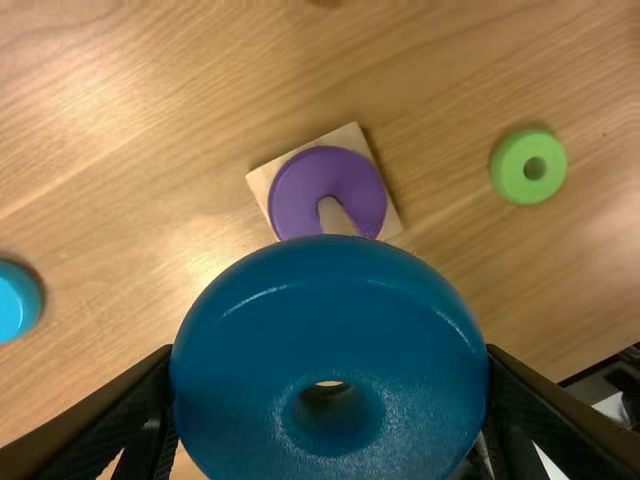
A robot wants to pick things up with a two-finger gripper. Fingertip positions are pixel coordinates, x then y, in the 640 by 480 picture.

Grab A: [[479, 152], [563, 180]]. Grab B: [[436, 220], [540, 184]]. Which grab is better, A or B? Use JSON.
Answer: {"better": "A", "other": "finger_hits_object"}

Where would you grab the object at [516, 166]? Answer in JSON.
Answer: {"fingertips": [[513, 215], [530, 115]]}

